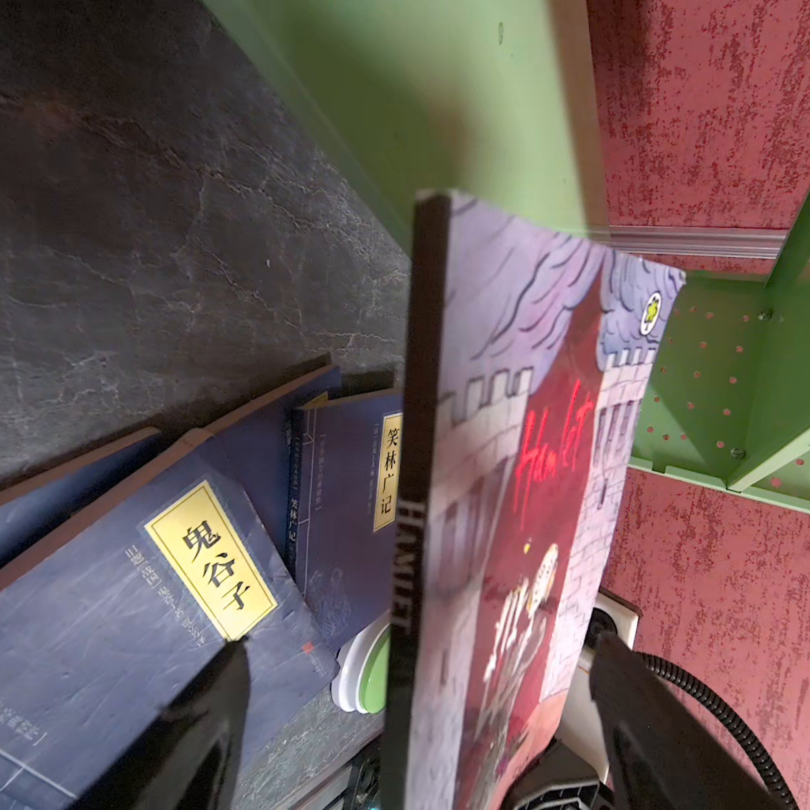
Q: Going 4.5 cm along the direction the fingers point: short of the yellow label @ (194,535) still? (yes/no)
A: yes
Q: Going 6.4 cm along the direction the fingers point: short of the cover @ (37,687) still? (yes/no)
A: no
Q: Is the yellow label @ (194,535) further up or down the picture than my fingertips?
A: up
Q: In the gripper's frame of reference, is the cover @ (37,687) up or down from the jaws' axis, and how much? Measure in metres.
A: 0.083 m down
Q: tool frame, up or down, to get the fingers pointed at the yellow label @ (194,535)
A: down
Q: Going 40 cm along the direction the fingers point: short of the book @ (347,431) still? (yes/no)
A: no
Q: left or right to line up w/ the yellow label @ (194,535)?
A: left
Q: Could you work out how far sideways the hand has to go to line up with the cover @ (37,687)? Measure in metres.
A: 0.149 m left
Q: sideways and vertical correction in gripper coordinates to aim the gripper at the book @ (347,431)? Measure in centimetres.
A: 5.1 cm left and 7.1 cm down
